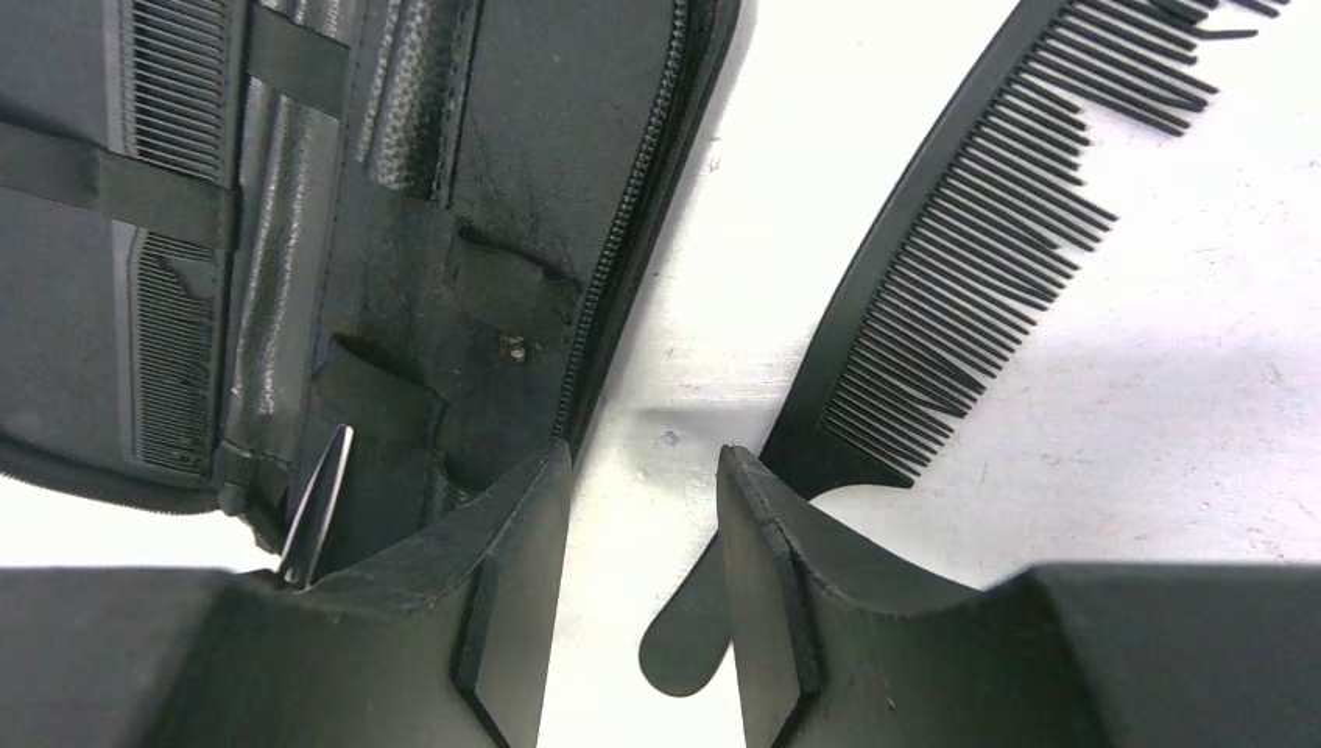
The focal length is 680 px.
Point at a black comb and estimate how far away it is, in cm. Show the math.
Pixel: (960, 268)
Endpoints: (902, 177), (1056, 297)
Size in the image = sqrt((1056 - 902)**2 + (297 - 177)**2) = 195 px
True size ~ 3.6 cm
Distance from the camera = focal length * true size / size in the image = 680 * 3.6 / 195 = 12.6 cm
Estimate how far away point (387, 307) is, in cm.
17.8
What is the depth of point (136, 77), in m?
0.174
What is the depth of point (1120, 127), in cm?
11.5
